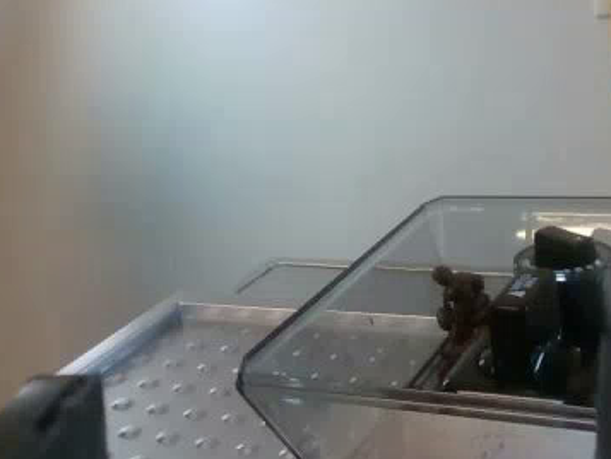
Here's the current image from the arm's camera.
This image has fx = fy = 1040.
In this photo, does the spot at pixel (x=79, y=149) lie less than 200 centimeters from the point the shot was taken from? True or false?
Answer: True
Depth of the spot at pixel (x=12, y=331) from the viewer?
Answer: ~162.0 centimeters
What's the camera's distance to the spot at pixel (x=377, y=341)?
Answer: ~36.4 centimeters
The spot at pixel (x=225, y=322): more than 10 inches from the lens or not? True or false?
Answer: True
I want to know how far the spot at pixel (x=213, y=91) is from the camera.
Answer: ~132.9 centimeters
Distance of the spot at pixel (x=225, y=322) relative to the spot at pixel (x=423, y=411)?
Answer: ~22.5 centimeters
